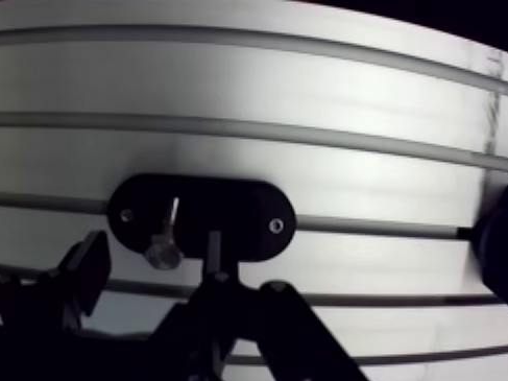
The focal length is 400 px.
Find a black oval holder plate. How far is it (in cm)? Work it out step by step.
Pixel: (230, 206)
Opposite edges: (107, 211), (296, 224)
Span in the image = √((296 - 107)² + (224 - 211)²) = 189 px
Real span ≈ 10.4 cm
Depth = focal length · real span / span in the image = 400 · 10.4 / 189 = 22.0 cm
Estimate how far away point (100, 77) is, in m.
0.20
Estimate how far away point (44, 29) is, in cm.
19.9
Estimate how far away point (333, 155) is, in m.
0.22
